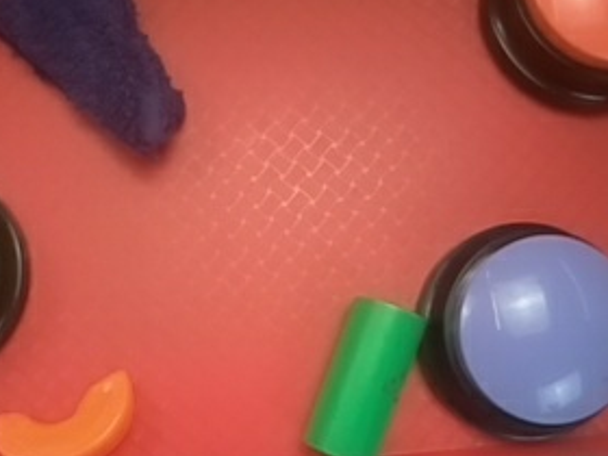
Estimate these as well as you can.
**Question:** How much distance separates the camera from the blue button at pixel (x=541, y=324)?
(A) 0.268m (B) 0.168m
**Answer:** A

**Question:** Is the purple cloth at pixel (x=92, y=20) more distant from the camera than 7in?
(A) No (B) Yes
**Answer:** B

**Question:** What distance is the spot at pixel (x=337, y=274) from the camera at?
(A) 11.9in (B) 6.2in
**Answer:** A

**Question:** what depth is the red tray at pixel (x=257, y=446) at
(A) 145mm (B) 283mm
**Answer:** B

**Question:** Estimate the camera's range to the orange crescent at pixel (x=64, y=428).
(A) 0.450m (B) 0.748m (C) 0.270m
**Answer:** C

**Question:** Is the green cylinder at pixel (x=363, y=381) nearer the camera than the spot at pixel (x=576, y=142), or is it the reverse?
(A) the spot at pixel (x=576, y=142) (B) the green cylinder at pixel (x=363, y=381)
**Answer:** B

